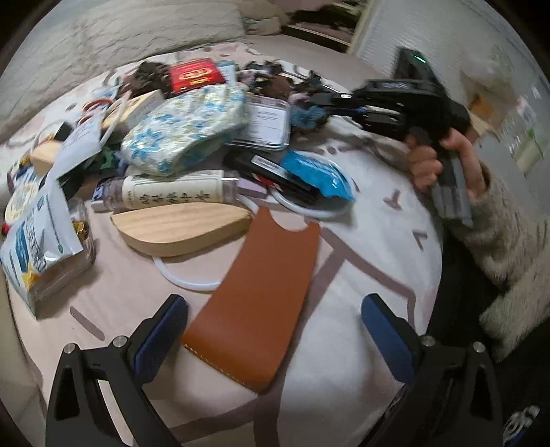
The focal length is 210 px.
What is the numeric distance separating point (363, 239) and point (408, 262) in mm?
52

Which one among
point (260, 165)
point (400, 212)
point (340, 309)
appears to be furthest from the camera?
point (400, 212)

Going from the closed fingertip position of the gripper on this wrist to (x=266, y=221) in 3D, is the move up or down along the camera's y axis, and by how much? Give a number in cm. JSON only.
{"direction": "up", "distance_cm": 4.5}

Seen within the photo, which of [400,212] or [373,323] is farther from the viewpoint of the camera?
[400,212]

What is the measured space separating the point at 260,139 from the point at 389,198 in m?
0.143

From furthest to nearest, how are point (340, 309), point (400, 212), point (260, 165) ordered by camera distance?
point (400, 212) > point (260, 165) > point (340, 309)

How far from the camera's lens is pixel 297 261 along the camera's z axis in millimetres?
135

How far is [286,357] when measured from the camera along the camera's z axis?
0.340ft

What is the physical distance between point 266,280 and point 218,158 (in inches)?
3.92

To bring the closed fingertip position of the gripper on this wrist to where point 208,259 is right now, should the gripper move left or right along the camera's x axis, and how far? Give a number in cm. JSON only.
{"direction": "left", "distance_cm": 4.0}

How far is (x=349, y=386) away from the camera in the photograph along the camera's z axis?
0.324 feet

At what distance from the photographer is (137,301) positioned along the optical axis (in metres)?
0.104

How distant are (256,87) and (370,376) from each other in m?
0.336

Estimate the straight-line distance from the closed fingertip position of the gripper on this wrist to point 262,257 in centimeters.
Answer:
2.2

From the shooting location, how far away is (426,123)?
15.7 centimetres

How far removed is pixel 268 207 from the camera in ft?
0.531

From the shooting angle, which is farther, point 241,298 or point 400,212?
point 400,212

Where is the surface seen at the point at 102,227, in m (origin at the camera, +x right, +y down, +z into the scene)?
(-0.130, -0.006, 0.123)

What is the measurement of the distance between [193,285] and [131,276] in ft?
0.141

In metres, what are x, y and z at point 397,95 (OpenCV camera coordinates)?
(0.121, -0.136, 0.143)

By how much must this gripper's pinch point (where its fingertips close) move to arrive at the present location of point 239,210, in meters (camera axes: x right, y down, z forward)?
(-0.021, -0.051, 0.006)

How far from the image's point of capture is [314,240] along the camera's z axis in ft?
0.484

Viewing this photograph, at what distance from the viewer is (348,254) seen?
0.150 meters

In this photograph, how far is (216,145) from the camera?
14.1 cm

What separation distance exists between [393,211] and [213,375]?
0.204 m

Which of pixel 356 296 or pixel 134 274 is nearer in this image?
pixel 134 274

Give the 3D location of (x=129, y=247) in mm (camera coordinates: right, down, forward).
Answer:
(-98, 8, 121)
